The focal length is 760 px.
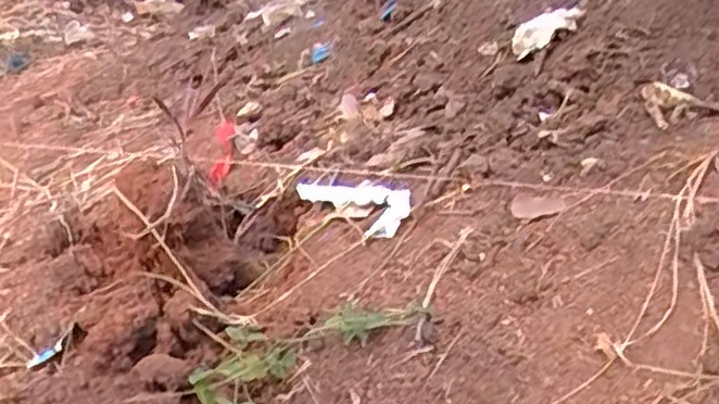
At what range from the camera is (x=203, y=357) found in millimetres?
810

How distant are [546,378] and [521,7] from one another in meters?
0.58

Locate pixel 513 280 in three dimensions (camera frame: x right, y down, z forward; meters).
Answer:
(0.134, 0.069, 0.666)

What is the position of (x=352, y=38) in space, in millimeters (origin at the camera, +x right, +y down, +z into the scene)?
(-12, -277, 1297)

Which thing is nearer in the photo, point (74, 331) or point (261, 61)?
point (74, 331)

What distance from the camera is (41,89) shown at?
195.1 cm

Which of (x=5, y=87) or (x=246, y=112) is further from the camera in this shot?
(x=5, y=87)

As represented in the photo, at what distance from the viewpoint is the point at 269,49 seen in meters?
1.50

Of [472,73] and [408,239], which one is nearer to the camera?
[408,239]

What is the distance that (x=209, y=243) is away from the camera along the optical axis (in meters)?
0.88

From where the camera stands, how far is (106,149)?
1322 millimetres

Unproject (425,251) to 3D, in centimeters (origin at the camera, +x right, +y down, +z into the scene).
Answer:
(6.4, 4.8, 74.8)

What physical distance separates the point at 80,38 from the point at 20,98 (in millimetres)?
517

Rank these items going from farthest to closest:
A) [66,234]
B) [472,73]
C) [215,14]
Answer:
[215,14] → [66,234] → [472,73]

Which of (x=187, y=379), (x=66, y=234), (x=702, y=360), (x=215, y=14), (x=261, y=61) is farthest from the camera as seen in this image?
(x=215, y=14)

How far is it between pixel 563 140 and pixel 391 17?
54.1cm

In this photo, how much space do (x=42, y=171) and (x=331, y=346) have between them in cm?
88.0

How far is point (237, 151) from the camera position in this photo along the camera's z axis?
109.3 cm

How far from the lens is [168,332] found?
2.630 ft

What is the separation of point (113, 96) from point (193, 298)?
0.93 m

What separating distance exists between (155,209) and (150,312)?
0.11 meters

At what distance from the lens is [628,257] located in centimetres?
63.2

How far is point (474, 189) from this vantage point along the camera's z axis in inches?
30.90
